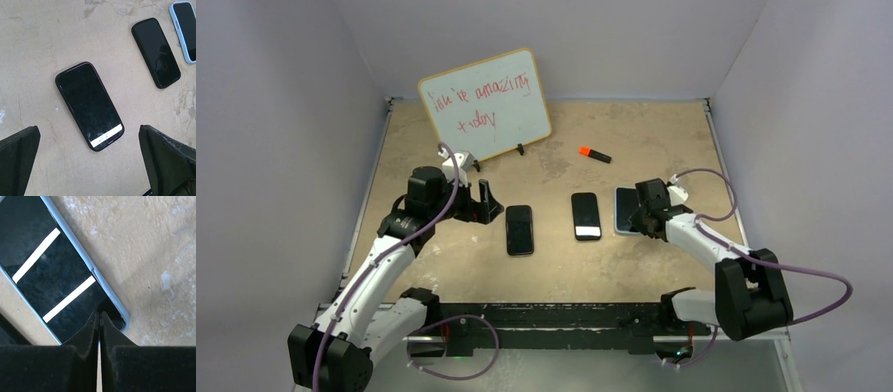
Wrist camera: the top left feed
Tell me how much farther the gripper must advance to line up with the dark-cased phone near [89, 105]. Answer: Around 12.0 cm to go.
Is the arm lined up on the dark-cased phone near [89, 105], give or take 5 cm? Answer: Nope
